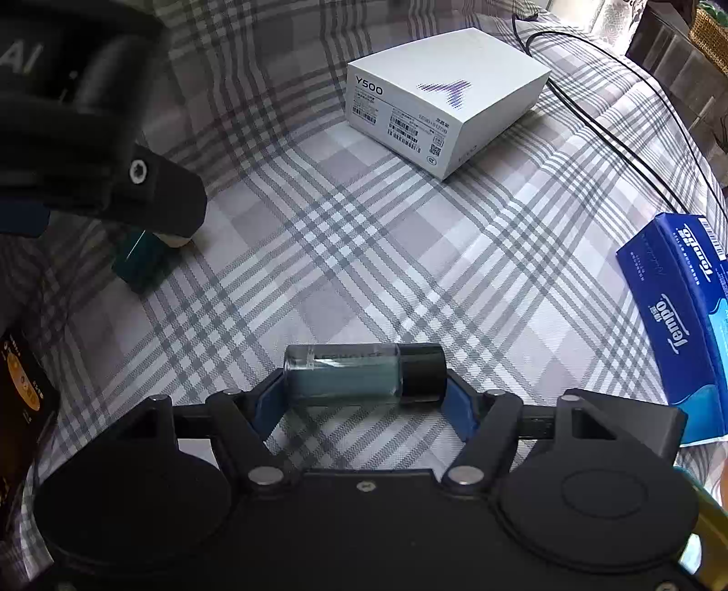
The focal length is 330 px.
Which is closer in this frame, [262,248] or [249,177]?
[262,248]

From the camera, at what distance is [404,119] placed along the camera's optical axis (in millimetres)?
194

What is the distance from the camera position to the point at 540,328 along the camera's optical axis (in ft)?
0.577

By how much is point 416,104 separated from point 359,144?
0.057 meters

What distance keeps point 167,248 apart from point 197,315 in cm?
4.3

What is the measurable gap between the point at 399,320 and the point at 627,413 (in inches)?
4.92

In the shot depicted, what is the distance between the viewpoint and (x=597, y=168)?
242mm

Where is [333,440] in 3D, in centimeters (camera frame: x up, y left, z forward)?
(-6.5, 1.5, 14.5)

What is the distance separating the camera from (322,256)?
7.26 inches

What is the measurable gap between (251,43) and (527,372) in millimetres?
258

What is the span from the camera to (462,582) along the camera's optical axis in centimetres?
3.3

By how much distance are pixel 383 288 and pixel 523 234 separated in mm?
102

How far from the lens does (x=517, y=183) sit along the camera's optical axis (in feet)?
0.726

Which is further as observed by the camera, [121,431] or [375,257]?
[375,257]

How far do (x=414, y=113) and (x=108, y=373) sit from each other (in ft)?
0.769

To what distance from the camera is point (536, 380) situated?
163mm

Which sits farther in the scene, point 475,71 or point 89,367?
point 475,71

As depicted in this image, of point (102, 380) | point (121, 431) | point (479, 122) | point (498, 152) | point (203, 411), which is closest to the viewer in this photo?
point (121, 431)

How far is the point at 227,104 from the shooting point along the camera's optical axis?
0.181m

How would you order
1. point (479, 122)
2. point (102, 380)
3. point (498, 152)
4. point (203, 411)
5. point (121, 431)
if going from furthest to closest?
point (498, 152), point (479, 122), point (102, 380), point (203, 411), point (121, 431)

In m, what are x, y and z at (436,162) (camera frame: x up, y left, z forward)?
(0.085, -0.044, 0.202)

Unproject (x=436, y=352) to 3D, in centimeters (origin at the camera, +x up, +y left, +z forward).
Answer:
(-2.1, -2.6, 12.7)

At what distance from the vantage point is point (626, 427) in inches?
4.40
